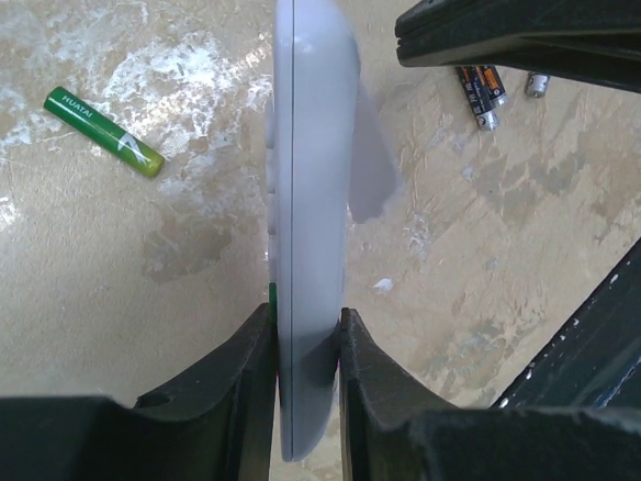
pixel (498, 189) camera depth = 23.7 cm
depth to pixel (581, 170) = 25.9 cm
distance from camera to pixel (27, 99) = 15.7 cm
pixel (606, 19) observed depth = 7.8 cm
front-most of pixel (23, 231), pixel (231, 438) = pixel (231, 438)
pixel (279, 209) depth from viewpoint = 9.6 cm
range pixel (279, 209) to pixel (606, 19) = 7.4 cm
